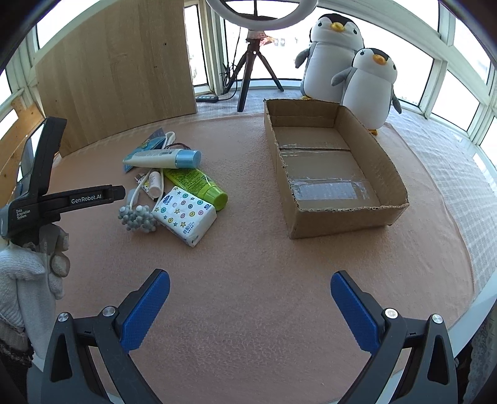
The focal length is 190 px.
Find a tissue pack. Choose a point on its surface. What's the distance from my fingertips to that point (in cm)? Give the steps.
Where the fingertips would meet: pixel (251, 268), depth ≈ 12.9 cm
Tissue pack: pixel (189, 216), depth ≈ 22.2 cm
Forward = object depth - fingertip depth = 22.2 - 12.9 = 9.3 cm
Right of the fingertips ≈ -7.3 cm
Down from the fingertips ≈ -3.5 cm
Distance = √(forward² + right² + down²) = √(9.3² + (-7.3)² + (-3.5)²) = 12.3 cm
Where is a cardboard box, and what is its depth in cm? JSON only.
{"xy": [339, 183], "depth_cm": 27.1}
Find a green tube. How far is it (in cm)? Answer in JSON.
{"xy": [192, 180], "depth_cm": 27.8}
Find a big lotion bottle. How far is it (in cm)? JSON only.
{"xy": [170, 157], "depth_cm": 26.6}
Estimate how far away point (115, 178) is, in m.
0.31
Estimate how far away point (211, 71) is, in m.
0.42
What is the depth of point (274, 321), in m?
0.18
